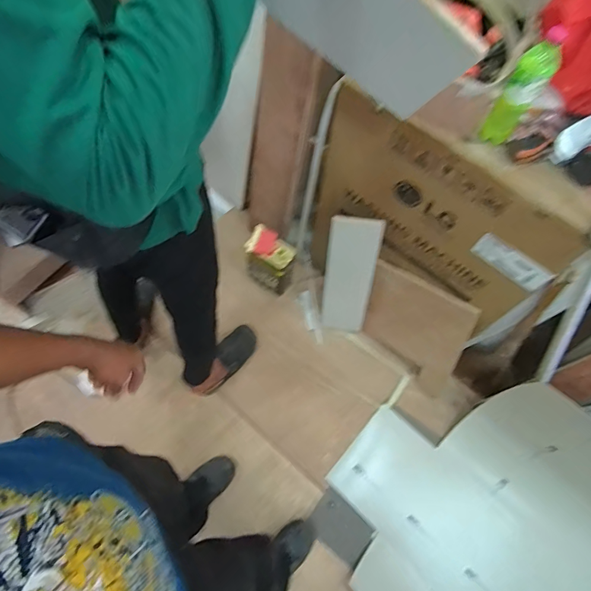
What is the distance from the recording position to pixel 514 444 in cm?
135.1

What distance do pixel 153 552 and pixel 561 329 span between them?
1.062m

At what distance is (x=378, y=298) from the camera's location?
1429 millimetres

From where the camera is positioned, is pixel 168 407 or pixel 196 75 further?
pixel 168 407

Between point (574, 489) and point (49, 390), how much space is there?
1817 mm

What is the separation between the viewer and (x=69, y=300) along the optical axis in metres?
1.626

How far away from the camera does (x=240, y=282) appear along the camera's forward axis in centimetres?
161.8

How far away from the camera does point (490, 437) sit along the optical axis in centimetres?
140.7

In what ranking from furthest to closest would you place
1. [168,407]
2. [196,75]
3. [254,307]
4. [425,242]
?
[254,307], [168,407], [425,242], [196,75]

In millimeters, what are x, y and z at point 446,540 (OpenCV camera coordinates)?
(490, 795, 1310)

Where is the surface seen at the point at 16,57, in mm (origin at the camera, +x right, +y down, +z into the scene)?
(-171, -146, 248)

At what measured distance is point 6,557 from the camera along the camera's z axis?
8.65 inches

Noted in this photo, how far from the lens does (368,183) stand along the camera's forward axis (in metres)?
1.134

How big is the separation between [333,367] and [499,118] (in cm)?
97.1

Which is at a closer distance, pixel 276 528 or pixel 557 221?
pixel 557 221

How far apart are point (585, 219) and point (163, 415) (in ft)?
4.389

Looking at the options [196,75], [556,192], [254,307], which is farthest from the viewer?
[254,307]

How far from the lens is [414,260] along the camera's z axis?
4.034ft

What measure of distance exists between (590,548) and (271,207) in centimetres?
152.9

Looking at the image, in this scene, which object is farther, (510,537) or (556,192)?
(510,537)

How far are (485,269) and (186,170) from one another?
826mm

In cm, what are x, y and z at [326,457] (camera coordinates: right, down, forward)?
(10.4, 55.0, 137.4)

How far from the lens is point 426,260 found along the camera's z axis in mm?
1191
